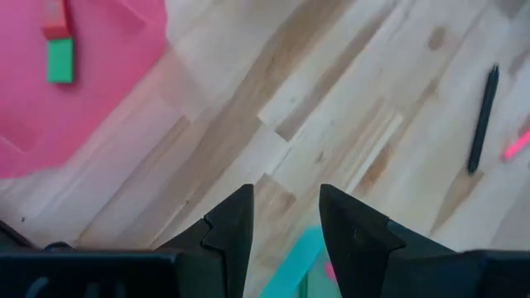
You're trying to reach the pencil @ (x=492, y=83). Move left or right? Reply in plain English.

Right, no doubt.

how far is the pencil @ (x=492, y=83) in front of gripper along the direction its pointing
[centimetres] Reply in plain English.

The pencil @ (x=492, y=83): 24.5 centimeters.

how much up/down does the arm need to go, in the gripper frame, to face the pencil @ (x=492, y=83) straight on
[centimetres] Reply in plain English.

Approximately 2.2 centimeters up.

